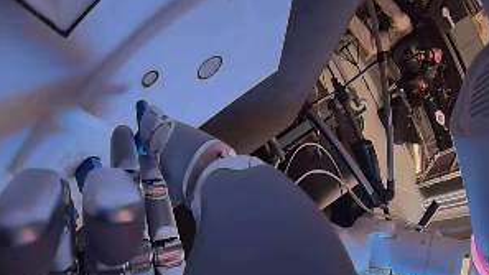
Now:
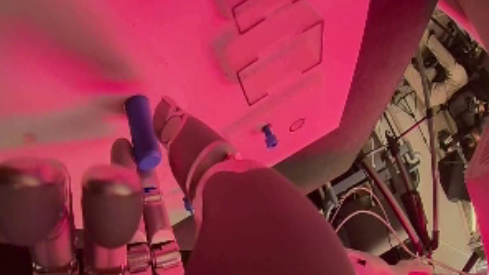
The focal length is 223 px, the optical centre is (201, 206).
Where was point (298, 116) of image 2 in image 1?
[211, 52]
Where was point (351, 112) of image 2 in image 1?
[295, 50]
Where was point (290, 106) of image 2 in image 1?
[190, 34]
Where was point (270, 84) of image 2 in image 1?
out of view
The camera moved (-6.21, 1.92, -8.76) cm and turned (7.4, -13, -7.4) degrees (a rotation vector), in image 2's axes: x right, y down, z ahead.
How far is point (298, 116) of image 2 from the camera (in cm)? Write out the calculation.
Same point in image 1: (211, 52)
Lens distortion: too large to triangulate
Depth by eye ≈ 23.3 cm
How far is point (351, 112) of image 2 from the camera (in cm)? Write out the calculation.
Same point in image 1: (295, 50)
Lens distortion: too large to triangulate
Depth by eye ≈ 29.2 cm
